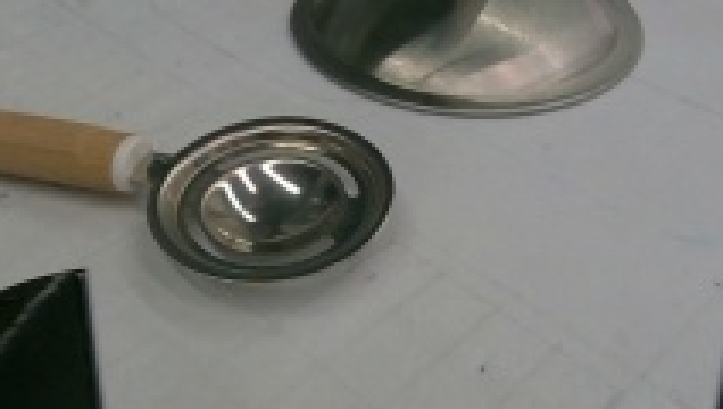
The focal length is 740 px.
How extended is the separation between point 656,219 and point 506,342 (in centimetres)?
7.0

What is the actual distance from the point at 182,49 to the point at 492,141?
0.443 feet

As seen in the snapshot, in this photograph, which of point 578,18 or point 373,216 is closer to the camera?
point 373,216

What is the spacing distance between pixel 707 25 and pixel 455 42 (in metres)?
0.111

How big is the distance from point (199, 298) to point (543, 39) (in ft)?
0.579

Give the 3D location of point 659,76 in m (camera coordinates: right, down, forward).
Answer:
(0.112, -0.048, 0.290)

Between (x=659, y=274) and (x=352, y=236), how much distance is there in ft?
0.284

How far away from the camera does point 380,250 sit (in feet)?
0.712

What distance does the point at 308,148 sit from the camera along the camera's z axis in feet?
0.769

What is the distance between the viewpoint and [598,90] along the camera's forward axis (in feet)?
0.920

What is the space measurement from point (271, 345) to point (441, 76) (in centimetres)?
13.5

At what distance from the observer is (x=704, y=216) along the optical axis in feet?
0.748

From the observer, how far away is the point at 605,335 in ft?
0.631

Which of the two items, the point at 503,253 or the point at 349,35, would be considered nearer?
the point at 503,253

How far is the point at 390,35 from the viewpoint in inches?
11.95

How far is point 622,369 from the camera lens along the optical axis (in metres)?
0.184

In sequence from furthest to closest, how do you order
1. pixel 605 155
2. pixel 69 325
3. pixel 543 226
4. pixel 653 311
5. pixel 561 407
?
pixel 605 155 > pixel 543 226 > pixel 653 311 > pixel 561 407 > pixel 69 325

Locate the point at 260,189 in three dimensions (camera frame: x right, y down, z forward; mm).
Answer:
(-30, -4, 224)

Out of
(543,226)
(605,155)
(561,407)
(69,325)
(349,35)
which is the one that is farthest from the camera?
(349,35)

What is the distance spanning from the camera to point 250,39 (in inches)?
12.39

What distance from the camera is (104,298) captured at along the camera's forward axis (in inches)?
7.99

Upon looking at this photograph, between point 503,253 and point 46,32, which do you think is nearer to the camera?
point 503,253

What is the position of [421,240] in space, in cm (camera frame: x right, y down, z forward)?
(1.7, 1.1, 22.1)
